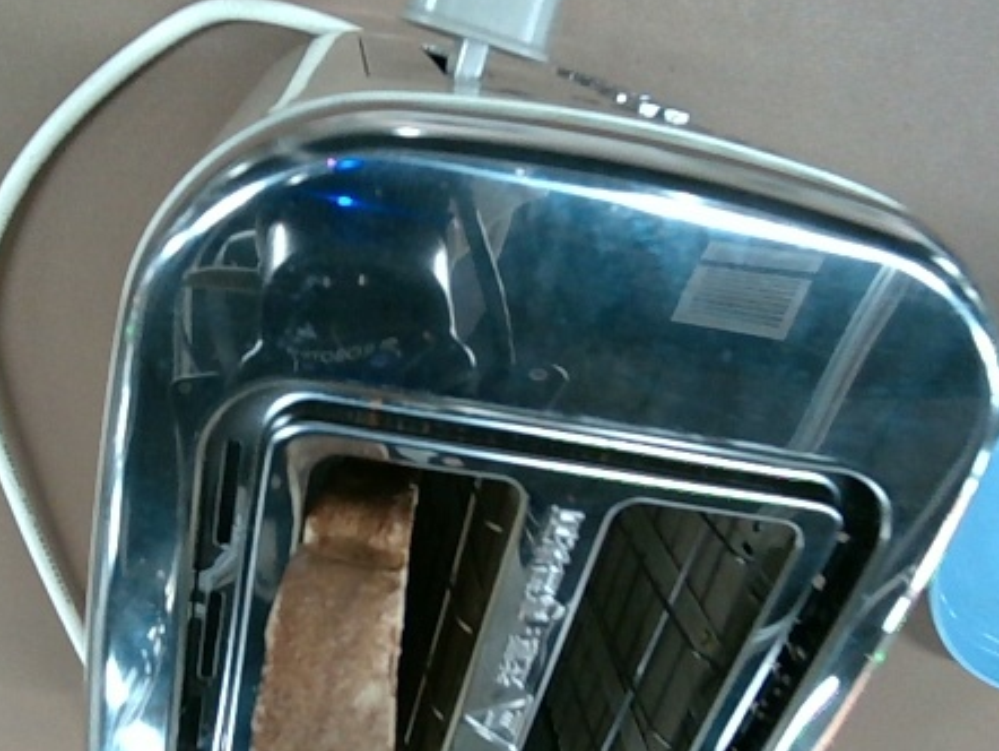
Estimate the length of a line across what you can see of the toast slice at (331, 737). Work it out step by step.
True size: about 2.0 cm
Edges: (252, 731), (394, 743)
Apparent size = sqrt((394 - 252)^2 + (743 - 731)^2) = 143 px
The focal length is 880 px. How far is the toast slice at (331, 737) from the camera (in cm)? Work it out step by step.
Distance = focal length * true size / apparent size = 880 * 2.0 / 143 = 12.3 cm
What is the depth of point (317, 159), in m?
0.119
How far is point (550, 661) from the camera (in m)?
0.164
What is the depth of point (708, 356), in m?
0.132
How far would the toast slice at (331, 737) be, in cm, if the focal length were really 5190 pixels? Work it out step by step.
Distance = focal length * true size / apparent size = 5190 * 2.0 / 143 = 72.6 cm
